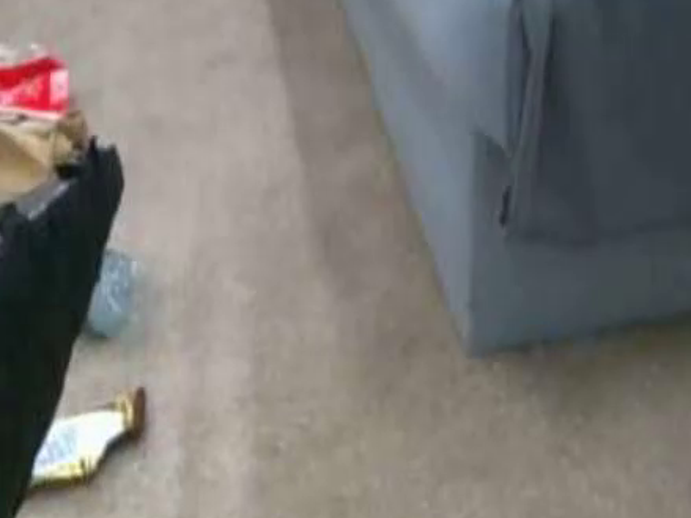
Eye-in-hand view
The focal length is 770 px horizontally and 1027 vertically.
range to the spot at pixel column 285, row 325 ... 29.6 inches.
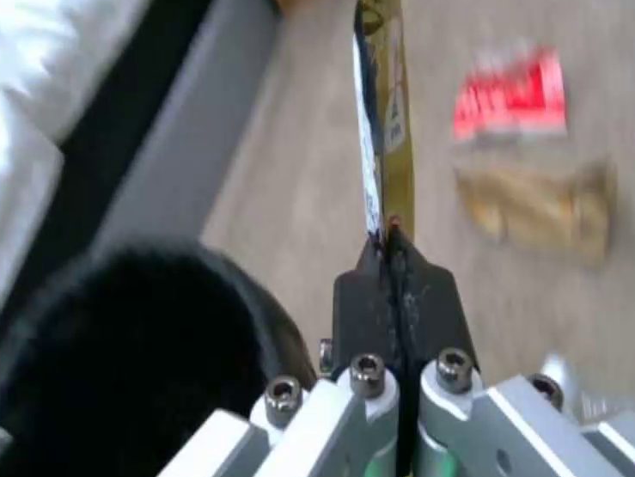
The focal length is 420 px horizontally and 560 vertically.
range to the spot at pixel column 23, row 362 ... 14.3 inches.
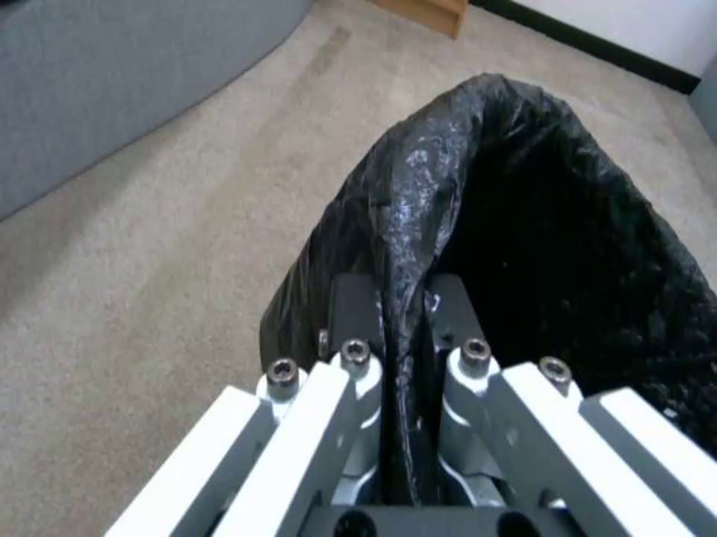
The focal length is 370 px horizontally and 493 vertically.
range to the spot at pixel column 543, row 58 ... 46.0 inches.
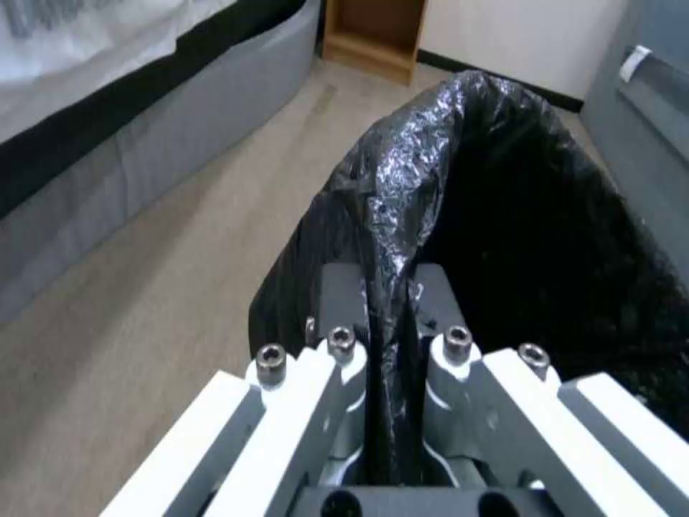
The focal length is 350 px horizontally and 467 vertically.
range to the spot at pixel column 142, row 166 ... 27.1 inches.
